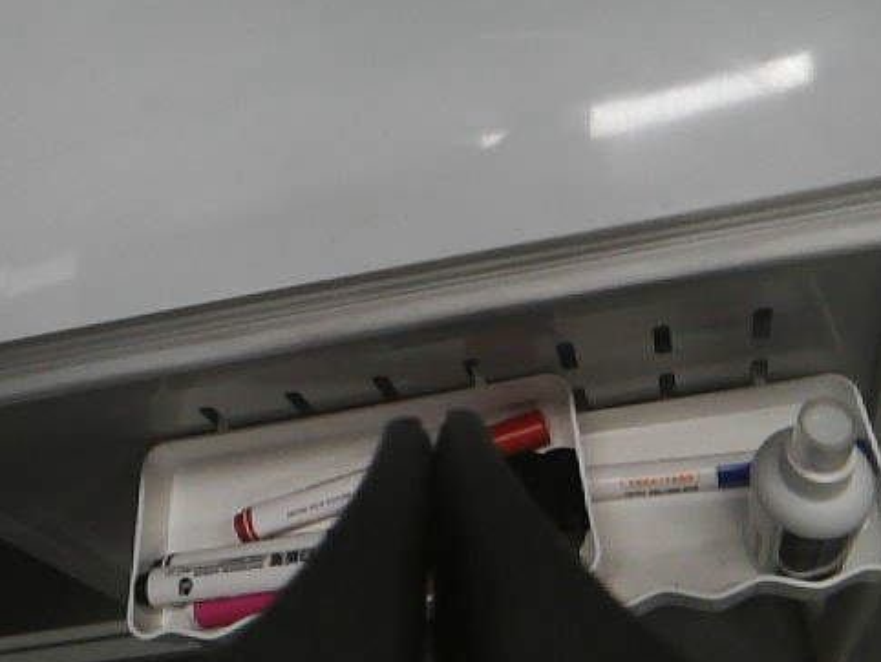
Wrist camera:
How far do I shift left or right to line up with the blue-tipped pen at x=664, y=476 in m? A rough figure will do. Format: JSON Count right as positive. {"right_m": 0.10}
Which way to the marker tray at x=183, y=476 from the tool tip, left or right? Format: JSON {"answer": "left"}
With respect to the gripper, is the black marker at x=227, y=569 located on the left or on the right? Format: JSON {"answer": "left"}
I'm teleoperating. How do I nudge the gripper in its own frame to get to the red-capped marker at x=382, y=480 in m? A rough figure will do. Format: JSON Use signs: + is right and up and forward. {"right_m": -0.01, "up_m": 0.01, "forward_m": -0.02}
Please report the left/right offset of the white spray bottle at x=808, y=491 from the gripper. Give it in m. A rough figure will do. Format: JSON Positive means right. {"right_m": 0.12}
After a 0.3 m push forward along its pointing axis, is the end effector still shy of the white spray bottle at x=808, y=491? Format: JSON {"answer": false}
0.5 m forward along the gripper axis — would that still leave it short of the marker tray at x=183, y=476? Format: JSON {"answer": false}
